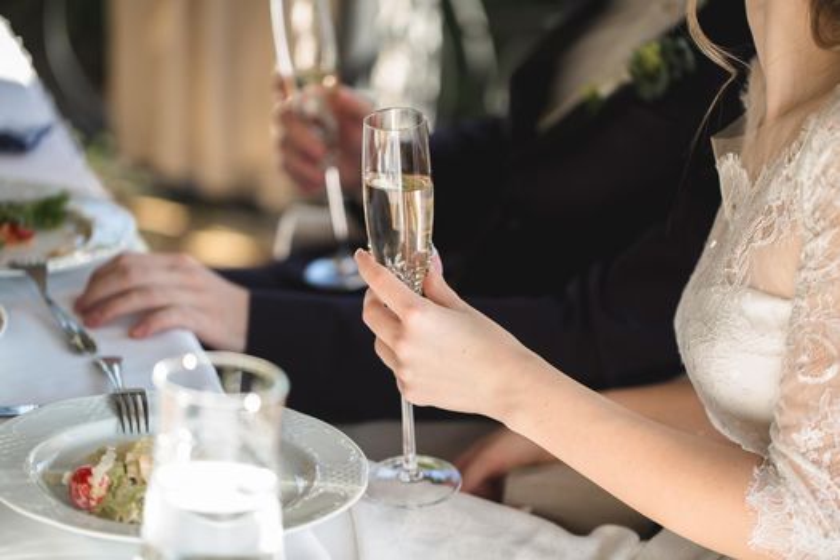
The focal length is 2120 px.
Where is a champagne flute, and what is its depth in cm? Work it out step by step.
Location: (410, 266)
Edges: (394, 109), (413, 506)
Span in the image = sqrt((413 - 394)^2 + (506 - 109)^2) = 397 px
True span ≈ 23.9 cm
Depth = focal length * true span / span in the image = 2120 * 23.9 / 397 = 127.6 cm
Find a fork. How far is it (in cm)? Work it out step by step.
Location: (56, 309)
Edges: (24, 261), (88, 352)
Span in the image = sqrt((88 - 24)^2 + (352 - 261)^2) = 111 px
True span ≈ 7.5 cm
Depth = focal length * true span / span in the image = 2120 * 7.5 / 111 = 143.2 cm
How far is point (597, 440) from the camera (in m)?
1.28
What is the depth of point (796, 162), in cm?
132.5
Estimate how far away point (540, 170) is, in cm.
188.3
